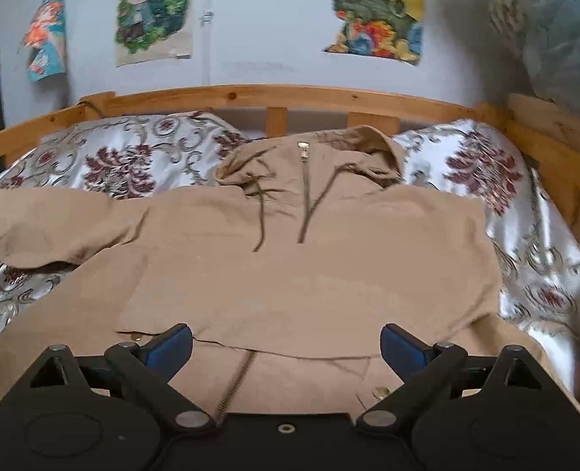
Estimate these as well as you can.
Based on this photo, what's the distance between point column 149, row 95 and the bed at column 548, row 264 (cm)? Roughly is fine.
=> about 93 cm
How far do you reckon point column 334, row 139 is from point column 435, row 376 (cm)? Roughly is fine.
=> about 53 cm
How far does the bed at column 548, row 264 lie from the point of view of this shot (cm)? Roughly is fine.
=> about 32 cm
between point column 427, row 118 and point column 531, row 162 which is further from camera
=> point column 427, row 118
How much more depth does point column 510, row 238 have than point column 221, row 340 (cm)? Roughly is fine.
=> about 10 cm
